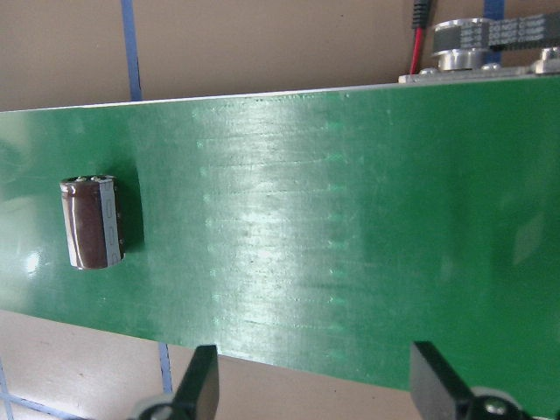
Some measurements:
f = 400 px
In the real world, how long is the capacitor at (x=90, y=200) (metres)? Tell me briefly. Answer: That's around 0.056m.
